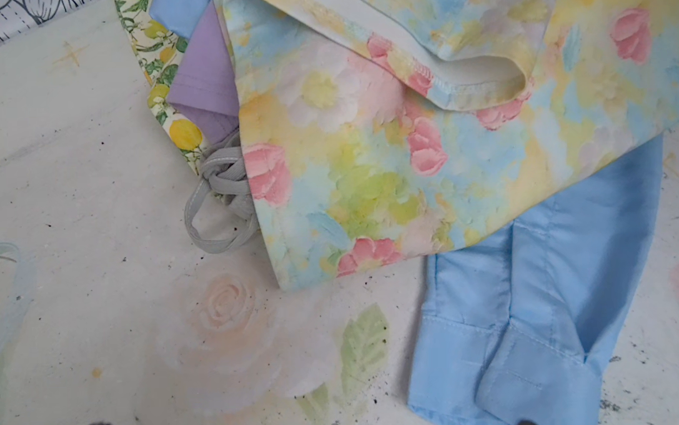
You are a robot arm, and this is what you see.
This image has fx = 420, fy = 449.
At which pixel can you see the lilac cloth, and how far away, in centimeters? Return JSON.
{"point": [204, 69], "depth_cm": 28}
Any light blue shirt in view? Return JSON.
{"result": true}
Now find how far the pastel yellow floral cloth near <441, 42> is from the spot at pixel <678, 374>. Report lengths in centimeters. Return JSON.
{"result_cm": 23}
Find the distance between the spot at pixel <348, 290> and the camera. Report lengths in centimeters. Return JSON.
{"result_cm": 28}
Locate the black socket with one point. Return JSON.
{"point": null}
